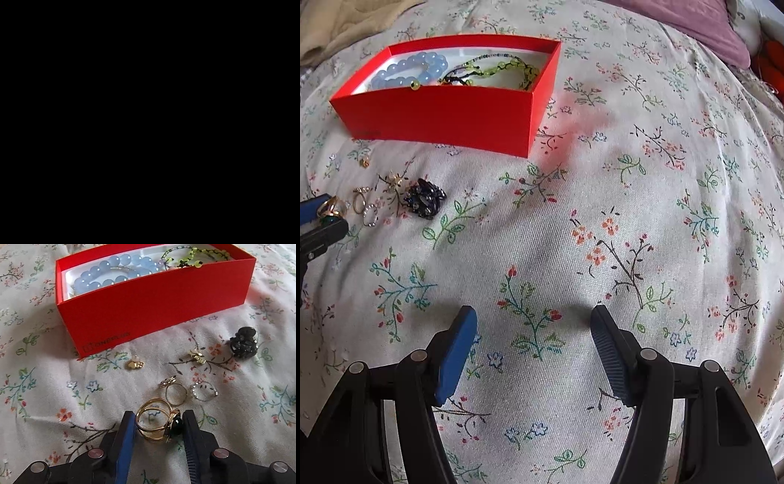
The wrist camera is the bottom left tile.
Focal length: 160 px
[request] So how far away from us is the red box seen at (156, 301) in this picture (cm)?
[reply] Approx. 14.4 cm.
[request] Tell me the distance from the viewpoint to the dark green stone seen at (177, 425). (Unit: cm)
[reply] Approx. 11.2 cm.
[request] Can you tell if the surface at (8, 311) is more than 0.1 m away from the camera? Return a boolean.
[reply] True
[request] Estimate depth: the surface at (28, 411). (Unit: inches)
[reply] Approx. 4.9 in.
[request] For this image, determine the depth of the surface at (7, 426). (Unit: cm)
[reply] Approx. 12.0 cm.
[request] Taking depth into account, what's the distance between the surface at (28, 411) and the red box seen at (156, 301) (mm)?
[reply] Approx. 132 mm.
